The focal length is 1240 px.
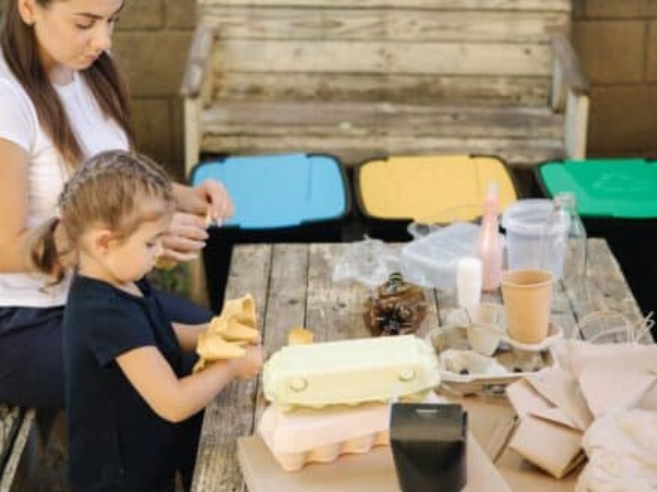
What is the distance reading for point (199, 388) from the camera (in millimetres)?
2449

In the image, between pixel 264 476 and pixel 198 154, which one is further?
pixel 198 154

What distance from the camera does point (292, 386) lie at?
227 cm

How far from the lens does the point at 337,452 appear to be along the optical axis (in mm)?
2295

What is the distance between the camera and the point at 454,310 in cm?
300

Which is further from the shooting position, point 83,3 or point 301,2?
point 301,2

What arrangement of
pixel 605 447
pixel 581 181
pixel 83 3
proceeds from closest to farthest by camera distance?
pixel 605 447 < pixel 83 3 < pixel 581 181

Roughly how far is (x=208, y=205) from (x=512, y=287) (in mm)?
1017

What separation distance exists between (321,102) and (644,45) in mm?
1596

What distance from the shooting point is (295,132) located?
523 centimetres

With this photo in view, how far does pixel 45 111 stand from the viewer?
300 centimetres

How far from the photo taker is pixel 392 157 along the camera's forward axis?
4858 mm

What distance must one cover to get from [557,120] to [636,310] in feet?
7.66

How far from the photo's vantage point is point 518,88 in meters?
5.47

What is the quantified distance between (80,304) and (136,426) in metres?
0.38

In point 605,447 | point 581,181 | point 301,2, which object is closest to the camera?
point 605,447

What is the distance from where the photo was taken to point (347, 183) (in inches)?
179

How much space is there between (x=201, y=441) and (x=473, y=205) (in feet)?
5.63

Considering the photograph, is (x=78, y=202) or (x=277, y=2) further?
(x=277, y=2)

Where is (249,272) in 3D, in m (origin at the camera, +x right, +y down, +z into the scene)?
(-0.21, 0.07, 3.35)

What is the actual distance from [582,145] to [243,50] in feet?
5.11

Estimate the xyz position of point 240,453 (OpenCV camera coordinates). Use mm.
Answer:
(-168, 396, 2362)

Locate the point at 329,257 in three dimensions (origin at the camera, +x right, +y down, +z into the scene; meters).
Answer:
(0.00, 0.03, 3.44)
